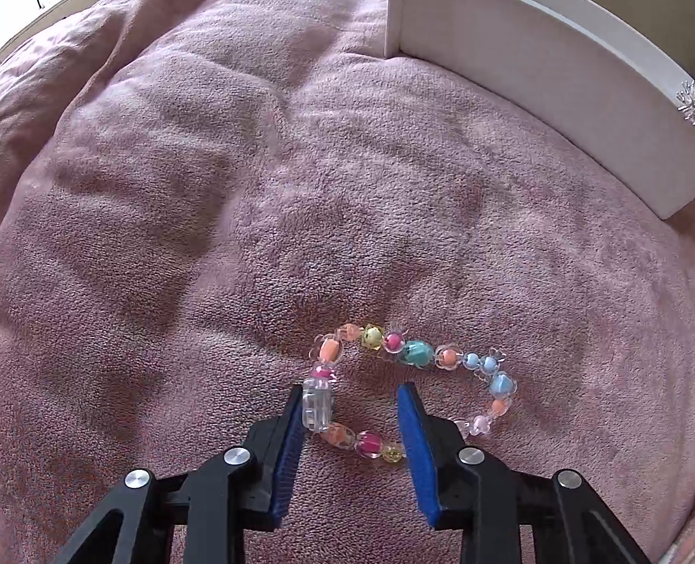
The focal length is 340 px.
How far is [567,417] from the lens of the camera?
5.12 inches

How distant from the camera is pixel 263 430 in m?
0.086

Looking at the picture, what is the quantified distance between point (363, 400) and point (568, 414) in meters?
0.106

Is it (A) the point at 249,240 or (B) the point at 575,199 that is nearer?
(A) the point at 249,240

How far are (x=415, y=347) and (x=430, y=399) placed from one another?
23 millimetres

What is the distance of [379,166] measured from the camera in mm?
178

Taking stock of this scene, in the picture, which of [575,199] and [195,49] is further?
[195,49]

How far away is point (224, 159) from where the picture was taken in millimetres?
171

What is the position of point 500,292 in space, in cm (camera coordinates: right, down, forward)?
(7.5, 0.4, 15.2)

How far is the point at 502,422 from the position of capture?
0.127 metres

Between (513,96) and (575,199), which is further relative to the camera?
(513,96)

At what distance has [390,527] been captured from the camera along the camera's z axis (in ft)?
0.333

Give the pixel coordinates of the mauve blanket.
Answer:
(236, 181)

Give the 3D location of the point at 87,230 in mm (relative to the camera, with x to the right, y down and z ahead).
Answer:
(-132, -30, 131)

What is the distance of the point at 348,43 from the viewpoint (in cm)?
23.8

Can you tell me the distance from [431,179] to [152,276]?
0.152 metres

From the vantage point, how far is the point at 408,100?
0.202 meters

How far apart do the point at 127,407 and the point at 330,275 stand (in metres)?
0.107
